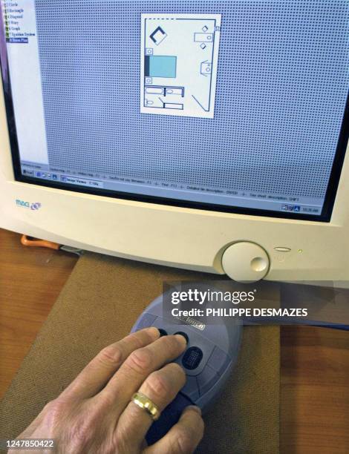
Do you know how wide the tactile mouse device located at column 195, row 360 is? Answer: About 3.2 inches.
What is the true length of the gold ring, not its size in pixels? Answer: About 0.9 inches.
